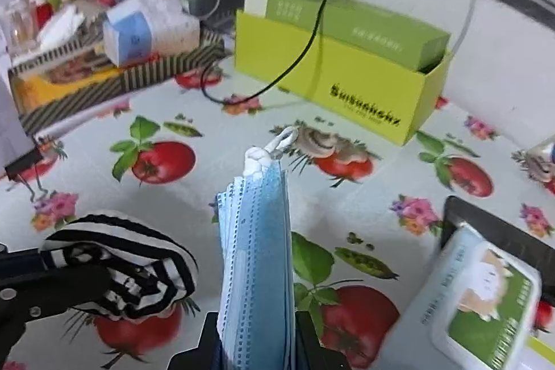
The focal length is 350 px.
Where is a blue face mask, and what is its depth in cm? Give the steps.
Position in the image: (254, 213)
Edges: (224, 273), (292, 273)
Apparent size = 292 - 224 = 68 px
True size ~ 2.2 cm
Depth = focal length * true size / apparent size = 350 * 2.2 / 68 = 11.3 cm
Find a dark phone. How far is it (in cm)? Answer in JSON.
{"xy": [493, 229], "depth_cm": 29.4}
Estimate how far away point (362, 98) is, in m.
0.376
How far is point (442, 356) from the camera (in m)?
0.167
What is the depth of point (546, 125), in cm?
35.2
